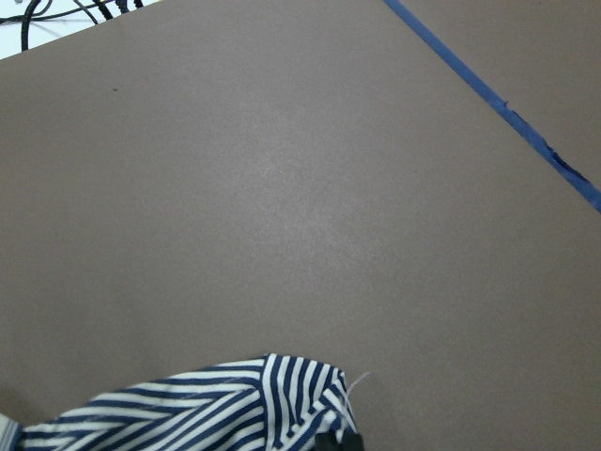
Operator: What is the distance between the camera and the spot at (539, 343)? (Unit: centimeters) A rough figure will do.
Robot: 21 cm
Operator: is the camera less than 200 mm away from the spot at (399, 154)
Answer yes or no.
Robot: No
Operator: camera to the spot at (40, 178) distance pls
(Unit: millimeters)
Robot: 268 mm
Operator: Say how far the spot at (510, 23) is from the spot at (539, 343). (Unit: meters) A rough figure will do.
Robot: 0.24 m
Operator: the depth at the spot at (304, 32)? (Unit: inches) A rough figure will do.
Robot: 13 in
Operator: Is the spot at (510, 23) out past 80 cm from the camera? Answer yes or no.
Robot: No
